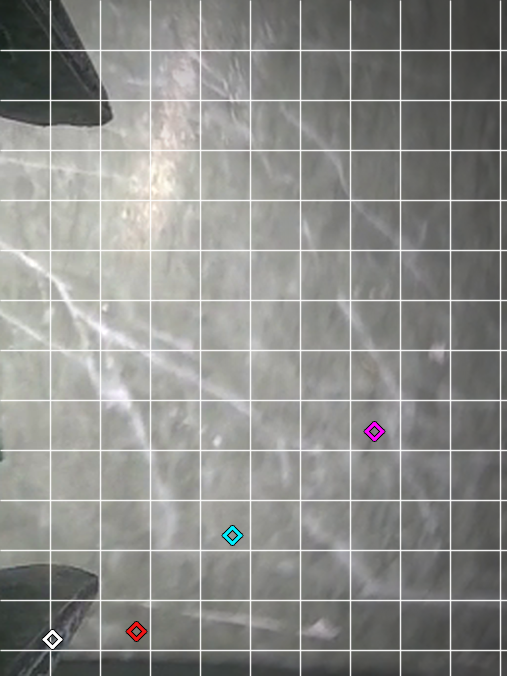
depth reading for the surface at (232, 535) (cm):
43.1
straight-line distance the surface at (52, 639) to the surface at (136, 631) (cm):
33.8
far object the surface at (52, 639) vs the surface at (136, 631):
surface at (136, 631)
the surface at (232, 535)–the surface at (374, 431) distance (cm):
10.0
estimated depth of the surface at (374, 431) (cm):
44.5
